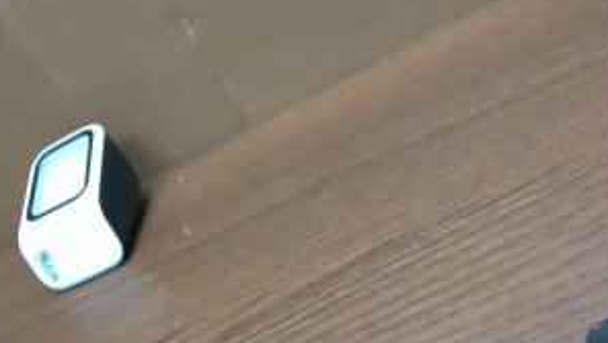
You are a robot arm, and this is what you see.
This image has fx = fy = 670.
Depth estimate for the spot at [286, 212], please. About 50.0 cm.
Roughly how far is the spot at [25, 91] from the spot at [77, 163] in the actual scene? About 12.0 cm.
Which one's further back, the spot at [77, 163] or the spot at [263, 268]? The spot at [77, 163].
does the spot at [518, 224] exceed 62 cm in distance from the camera
Write 1 for yes and 0 for no. 0
closest to cam between the spot at [210, 224] and the spot at [25, 91]? The spot at [210, 224].
